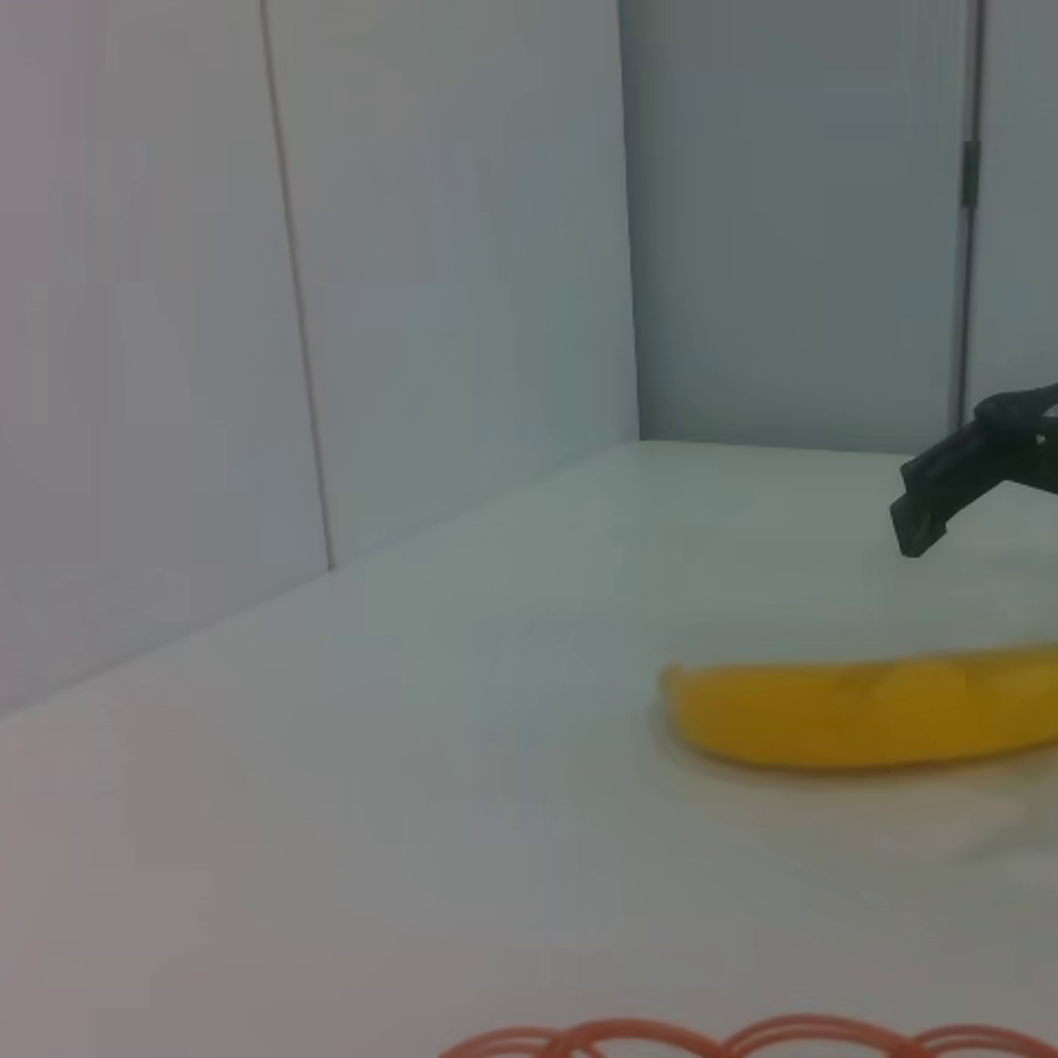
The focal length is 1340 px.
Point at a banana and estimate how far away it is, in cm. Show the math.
Position in the image: (911, 702)
Edge pixels: (910, 657), (916, 765)
Size in the image = sqrt((916 - 910)^2 + (765 - 657)^2) = 108 px
Real size ≈ 3.7 cm
Distance from the camera = focal length * real size / size in the image = 1340 * 3.7 / 108 = 45.9 cm
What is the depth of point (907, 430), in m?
0.953
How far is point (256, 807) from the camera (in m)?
0.464
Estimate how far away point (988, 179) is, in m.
0.886
